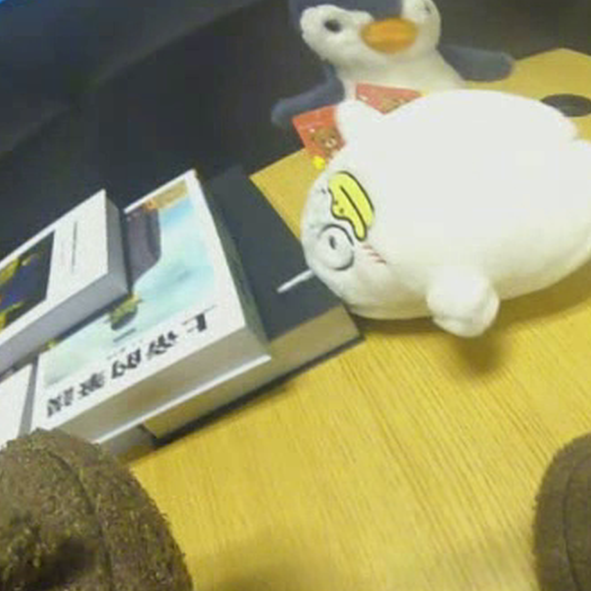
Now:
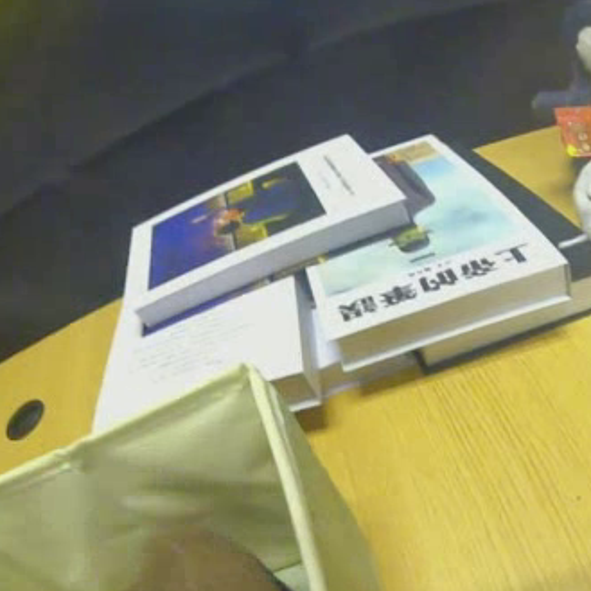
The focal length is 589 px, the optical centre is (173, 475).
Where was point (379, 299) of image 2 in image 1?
[78, 389]
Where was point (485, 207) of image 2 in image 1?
[198, 261]
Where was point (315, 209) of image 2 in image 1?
[43, 292]
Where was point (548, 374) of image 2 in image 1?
[264, 440]
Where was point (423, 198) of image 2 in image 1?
[150, 258]
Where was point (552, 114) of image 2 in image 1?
[292, 123]
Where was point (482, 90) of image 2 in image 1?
[280, 98]
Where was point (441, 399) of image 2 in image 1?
[162, 476]
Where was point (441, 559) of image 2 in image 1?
out of view
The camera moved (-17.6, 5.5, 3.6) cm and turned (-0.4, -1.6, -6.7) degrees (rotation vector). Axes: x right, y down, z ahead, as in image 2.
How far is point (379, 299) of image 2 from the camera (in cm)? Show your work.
In image 1: (78, 389)
Lens distortion: too large to triangulate
Depth by eye ≈ 34.6 cm
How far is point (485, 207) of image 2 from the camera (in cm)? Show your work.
In image 1: (198, 261)
Lens distortion: too large to triangulate
Depth by eye ≈ 34.0 cm
